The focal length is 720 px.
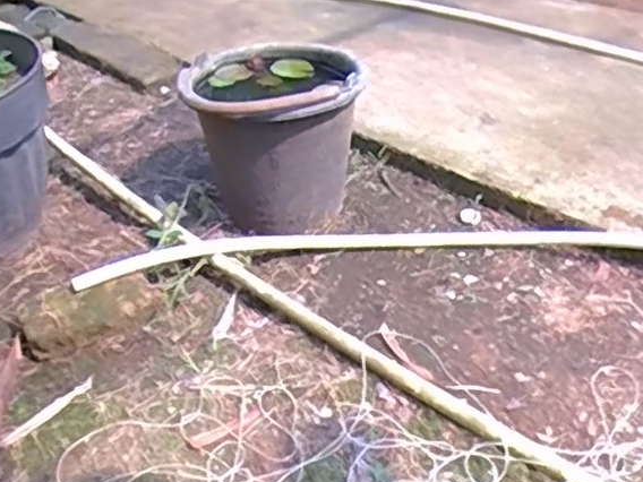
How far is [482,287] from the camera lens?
1033 millimetres

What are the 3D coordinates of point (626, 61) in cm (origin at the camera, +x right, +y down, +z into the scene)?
(69.4, -40.8, 161.9)

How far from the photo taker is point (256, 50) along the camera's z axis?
47.00 inches

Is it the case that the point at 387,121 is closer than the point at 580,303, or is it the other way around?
the point at 580,303

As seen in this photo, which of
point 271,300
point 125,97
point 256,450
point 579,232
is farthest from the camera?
point 125,97

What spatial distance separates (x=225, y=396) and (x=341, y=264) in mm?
302

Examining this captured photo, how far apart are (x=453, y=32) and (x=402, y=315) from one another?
3.400ft

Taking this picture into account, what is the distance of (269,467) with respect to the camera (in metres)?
0.79

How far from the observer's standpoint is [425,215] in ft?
3.90

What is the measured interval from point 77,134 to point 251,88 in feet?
1.56

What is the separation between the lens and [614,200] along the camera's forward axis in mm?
1126

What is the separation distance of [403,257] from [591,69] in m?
0.80

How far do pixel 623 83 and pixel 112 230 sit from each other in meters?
1.10

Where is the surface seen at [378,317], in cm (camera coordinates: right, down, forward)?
(7.9, 10.5, 99.4)

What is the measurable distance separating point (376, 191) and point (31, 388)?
2.104 ft

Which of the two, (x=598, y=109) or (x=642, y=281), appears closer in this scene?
(x=642, y=281)

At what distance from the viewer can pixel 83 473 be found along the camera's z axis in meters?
0.79

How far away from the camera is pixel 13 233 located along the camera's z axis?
3.554 ft

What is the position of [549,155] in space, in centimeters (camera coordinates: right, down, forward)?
(40.0, -15.0, 125.1)

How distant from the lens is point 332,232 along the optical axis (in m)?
1.16

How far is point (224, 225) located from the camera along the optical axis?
1146mm

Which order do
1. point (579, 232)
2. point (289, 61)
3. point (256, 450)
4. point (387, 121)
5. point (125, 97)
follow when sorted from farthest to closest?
point (125, 97)
point (387, 121)
point (289, 61)
point (579, 232)
point (256, 450)

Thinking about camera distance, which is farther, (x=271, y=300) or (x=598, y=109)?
(x=598, y=109)
